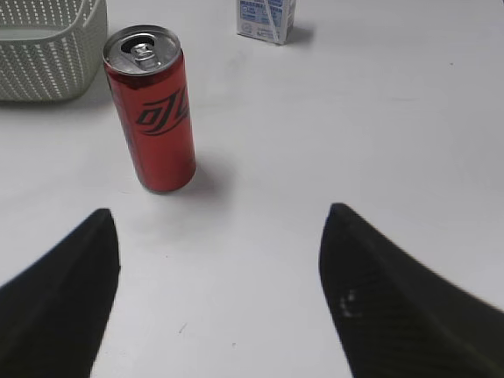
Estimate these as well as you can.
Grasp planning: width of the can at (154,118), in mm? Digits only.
52
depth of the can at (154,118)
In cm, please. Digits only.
31.2
